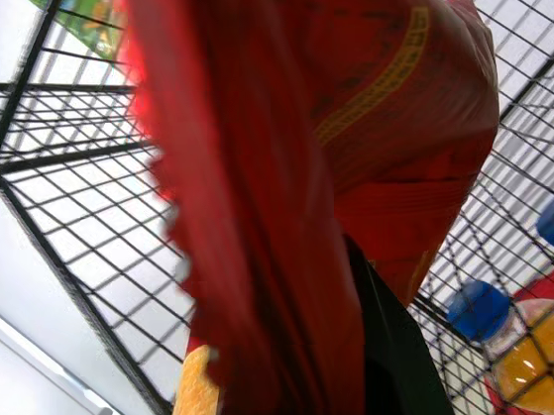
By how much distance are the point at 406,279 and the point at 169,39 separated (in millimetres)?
97

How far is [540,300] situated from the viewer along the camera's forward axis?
227mm

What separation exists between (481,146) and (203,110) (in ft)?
0.331

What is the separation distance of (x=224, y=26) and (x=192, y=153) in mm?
15

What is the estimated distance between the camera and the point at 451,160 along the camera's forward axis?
0.351 feet

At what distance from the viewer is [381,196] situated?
0.101 meters

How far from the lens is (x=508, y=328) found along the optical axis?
0.217 meters

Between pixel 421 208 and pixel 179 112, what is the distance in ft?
0.259

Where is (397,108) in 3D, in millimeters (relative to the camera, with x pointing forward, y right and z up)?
(76, 23, 19)

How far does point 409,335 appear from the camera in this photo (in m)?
0.072

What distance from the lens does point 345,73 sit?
2.64 inches

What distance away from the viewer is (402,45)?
7.0 centimetres

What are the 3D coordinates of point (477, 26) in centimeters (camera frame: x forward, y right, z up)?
(11.1, 5.7, 5.2)

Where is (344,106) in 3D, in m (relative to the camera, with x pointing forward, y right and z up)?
(0.073, 0.012, 0.019)

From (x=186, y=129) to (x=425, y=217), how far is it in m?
0.081

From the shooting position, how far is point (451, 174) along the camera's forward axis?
0.109 metres

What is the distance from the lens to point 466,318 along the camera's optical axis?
0.227 m
